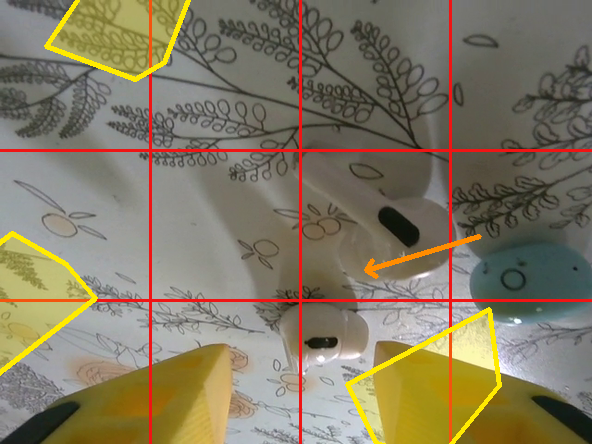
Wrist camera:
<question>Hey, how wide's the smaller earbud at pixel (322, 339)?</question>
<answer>0.014 m</answer>
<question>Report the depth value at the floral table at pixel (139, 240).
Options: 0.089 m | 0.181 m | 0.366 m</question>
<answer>0.089 m</answer>
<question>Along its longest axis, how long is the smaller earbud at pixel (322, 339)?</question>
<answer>0.023 m</answer>
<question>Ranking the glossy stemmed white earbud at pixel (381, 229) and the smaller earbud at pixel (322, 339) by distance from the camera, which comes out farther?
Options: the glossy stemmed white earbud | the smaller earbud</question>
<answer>the smaller earbud</answer>
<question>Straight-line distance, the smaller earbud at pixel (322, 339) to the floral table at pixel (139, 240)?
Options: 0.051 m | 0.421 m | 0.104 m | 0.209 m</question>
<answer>0.051 m</answer>
